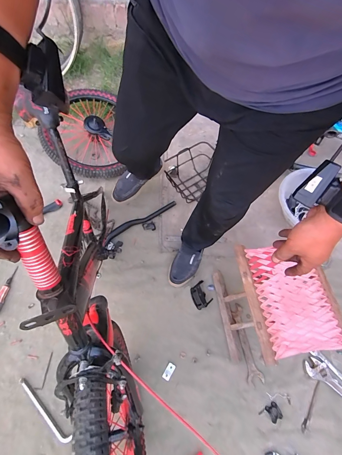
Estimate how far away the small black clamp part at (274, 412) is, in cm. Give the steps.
Edge pixels: (270, 402), (281, 419)
True size ≈ 6.5 cm
Size in pixels = sqrt((281 - 270)^2 + (419 - 402)^2) = 20 px
Focal length ≈ 250 px
Depth = focal length * true size / size in pixels = 250 * 6.5 / 20 = 81.2 cm
